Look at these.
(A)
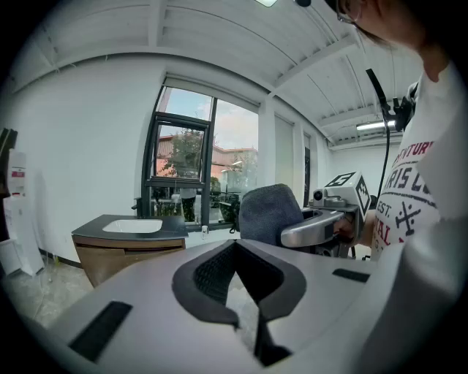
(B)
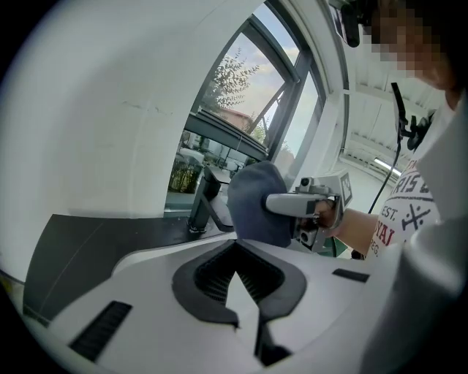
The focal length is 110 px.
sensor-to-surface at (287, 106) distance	0.81 metres
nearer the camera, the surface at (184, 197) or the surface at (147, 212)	the surface at (147, 212)
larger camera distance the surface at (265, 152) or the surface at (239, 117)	the surface at (265, 152)
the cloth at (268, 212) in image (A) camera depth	0.14 metres
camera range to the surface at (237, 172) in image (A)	1.77 metres
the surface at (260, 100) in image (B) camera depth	0.74 metres
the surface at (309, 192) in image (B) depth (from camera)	0.19 metres
